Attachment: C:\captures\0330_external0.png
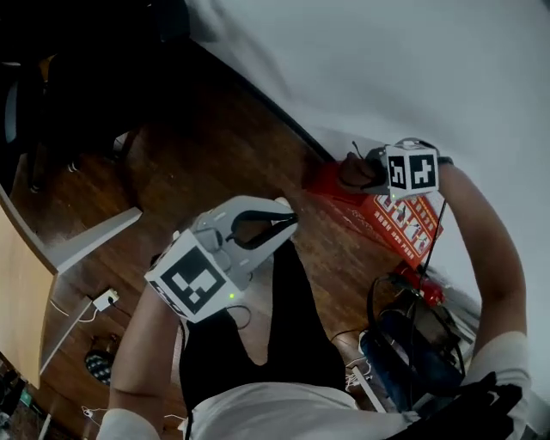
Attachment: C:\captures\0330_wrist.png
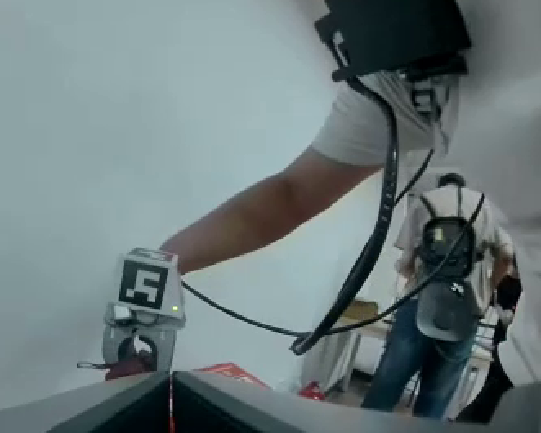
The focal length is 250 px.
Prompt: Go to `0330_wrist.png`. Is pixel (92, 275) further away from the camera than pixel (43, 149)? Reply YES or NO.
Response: YES.

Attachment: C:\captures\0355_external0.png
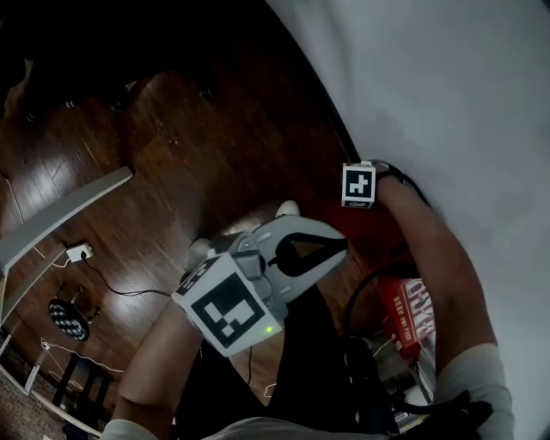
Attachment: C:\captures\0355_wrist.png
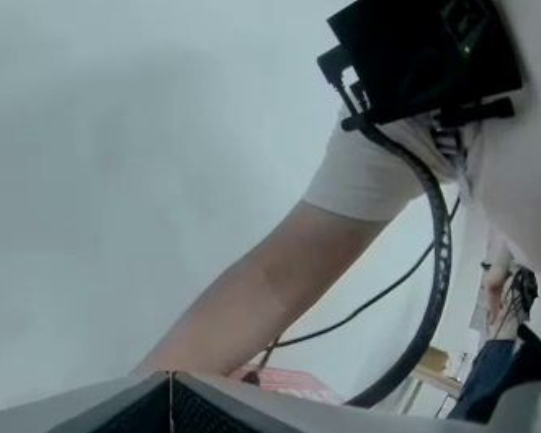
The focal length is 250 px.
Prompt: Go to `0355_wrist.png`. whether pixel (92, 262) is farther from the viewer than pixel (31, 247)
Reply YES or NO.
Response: YES.

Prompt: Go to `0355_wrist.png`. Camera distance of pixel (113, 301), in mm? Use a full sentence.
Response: The camera sees pixel (113, 301) at a depth of 285 millimeters.

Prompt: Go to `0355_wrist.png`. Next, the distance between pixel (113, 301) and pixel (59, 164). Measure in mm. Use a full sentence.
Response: The distance of pixel (113, 301) from pixel (59, 164) is about 210 millimeters.

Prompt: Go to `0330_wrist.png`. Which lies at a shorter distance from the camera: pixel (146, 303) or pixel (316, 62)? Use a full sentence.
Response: Of pixel (146, 303) and pixel (316, 62), the shallower in depth is pixel (146, 303).

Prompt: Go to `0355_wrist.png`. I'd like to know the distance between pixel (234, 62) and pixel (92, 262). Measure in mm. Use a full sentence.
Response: The vector from pixel (234, 62) to pixel (92, 262) has a length of 430 millimeters.

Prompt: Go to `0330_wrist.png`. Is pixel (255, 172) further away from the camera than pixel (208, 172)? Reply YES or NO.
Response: YES.

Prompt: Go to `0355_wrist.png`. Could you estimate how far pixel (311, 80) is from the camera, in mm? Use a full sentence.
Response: Pixel (311, 80) lies at roughly 595 millimeters from the camera.

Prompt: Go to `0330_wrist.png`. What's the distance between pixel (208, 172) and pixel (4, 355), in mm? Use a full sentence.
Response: The segment joining pixel (208, 172) and pixel (4, 355) has a length of 574 millimeters.

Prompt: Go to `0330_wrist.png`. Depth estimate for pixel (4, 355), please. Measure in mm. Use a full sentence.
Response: The camera is separated from pixel (4, 355) by 191 millimeters.

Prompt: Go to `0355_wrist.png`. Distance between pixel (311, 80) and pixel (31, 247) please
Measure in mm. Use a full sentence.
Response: The vector from pixel (311, 80) to pixel (31, 247) has a length of 658 millimeters.

